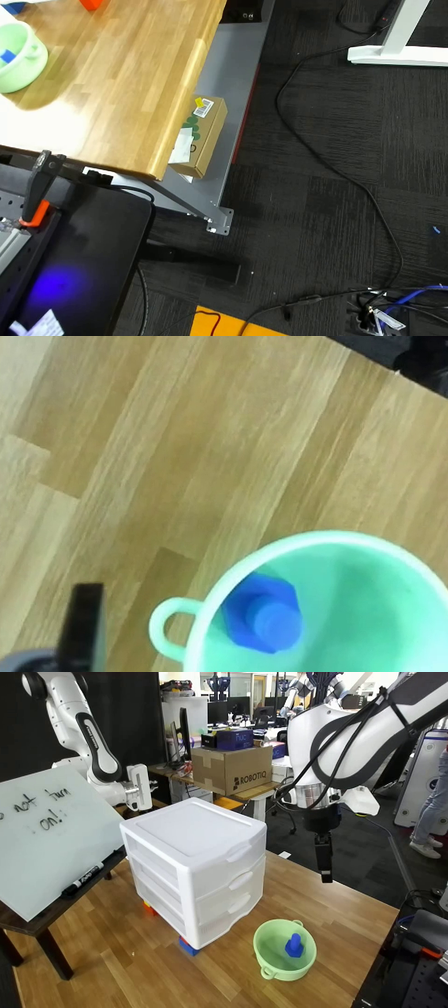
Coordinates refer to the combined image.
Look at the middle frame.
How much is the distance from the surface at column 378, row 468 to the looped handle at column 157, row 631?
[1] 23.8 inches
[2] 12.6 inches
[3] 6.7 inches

[3] 6.7 inches

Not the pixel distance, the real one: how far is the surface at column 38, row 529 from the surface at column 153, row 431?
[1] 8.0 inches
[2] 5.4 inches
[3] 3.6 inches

[3] 3.6 inches

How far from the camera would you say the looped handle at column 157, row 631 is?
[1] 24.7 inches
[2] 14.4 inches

[2] 14.4 inches

